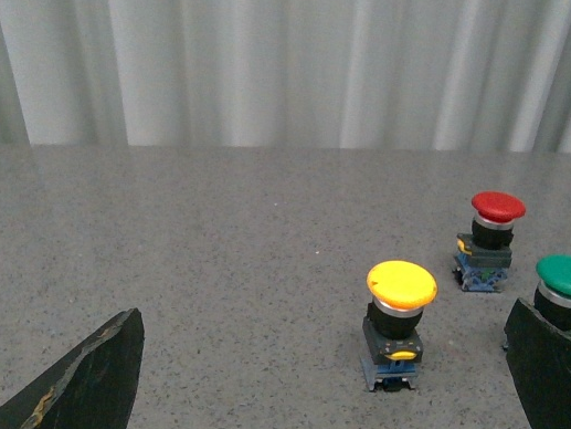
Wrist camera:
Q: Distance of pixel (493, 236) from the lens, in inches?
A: Looks like 13.3 inches.
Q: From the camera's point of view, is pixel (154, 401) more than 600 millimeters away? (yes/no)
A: No.
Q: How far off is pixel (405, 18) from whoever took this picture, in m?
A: Its depth is about 0.606 meters.
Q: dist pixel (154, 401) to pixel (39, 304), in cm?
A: I'd say 14.4 centimeters.
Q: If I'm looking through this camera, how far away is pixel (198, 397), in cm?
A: Pixel (198, 397) sits about 26.3 centimeters away.
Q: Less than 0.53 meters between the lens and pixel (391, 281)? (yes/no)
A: Yes.
